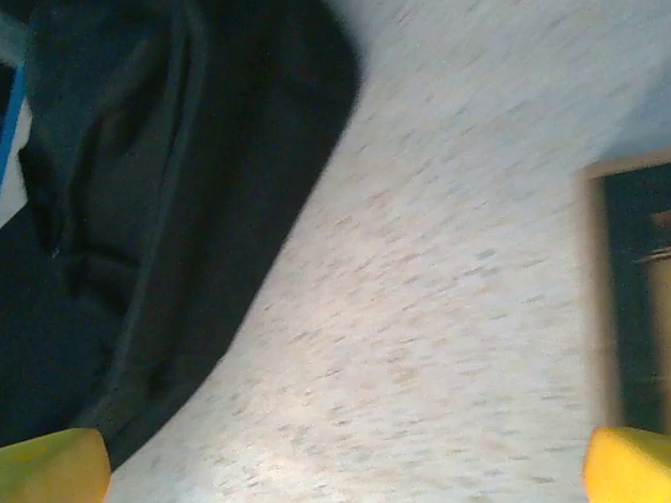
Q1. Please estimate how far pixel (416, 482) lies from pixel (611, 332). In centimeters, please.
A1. approx 10.7 cm

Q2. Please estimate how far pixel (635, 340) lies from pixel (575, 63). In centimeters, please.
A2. approx 12.3 cm

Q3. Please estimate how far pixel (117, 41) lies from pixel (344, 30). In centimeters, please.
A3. approx 13.1 cm

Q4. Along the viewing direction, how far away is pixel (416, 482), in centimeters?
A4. 21.3 cm or so.

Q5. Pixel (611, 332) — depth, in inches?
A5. It's roughly 6.7 in from the lens.

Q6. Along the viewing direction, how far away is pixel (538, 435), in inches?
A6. Estimated at 7.4 in.

